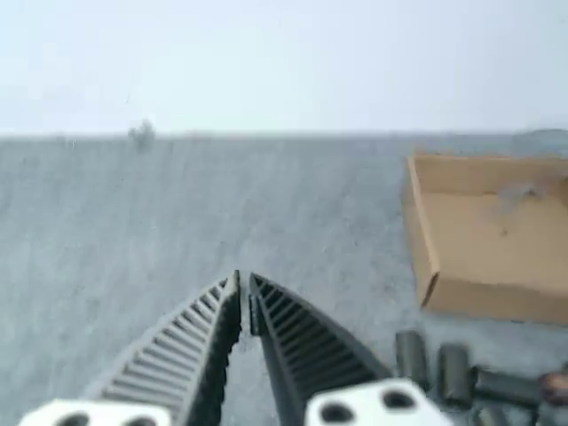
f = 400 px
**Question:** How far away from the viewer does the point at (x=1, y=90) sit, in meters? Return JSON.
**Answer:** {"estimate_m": 0.509}

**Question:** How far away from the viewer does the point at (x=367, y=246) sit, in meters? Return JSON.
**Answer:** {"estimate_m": 0.341}

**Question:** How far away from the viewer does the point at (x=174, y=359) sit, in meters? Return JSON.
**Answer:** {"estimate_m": 0.088}

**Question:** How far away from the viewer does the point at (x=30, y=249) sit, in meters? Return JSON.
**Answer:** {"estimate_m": 0.344}

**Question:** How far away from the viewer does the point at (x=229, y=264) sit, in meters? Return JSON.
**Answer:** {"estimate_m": 0.326}

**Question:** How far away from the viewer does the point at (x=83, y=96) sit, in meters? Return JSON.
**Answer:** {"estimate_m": 0.510}

